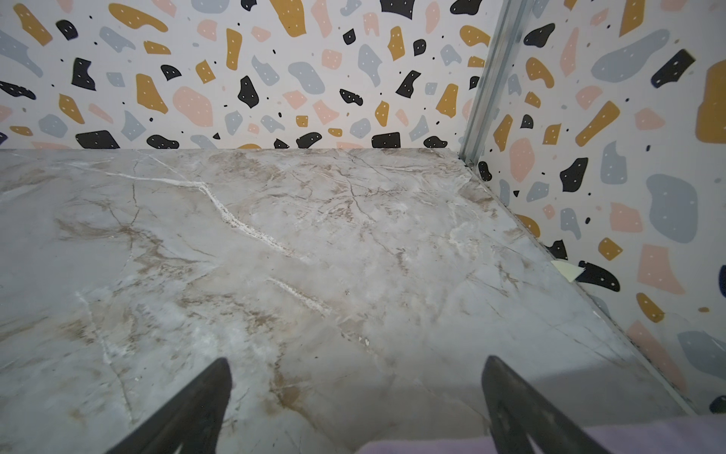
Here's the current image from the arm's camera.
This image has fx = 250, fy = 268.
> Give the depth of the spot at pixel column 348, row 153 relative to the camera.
It's about 44.6 centimeters away.
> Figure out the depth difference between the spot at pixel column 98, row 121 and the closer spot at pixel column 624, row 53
by 14.4 centimeters
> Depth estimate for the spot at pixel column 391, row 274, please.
Somewhere near 24.8 centimeters.
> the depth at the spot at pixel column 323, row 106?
I'd say 44.0 centimeters.
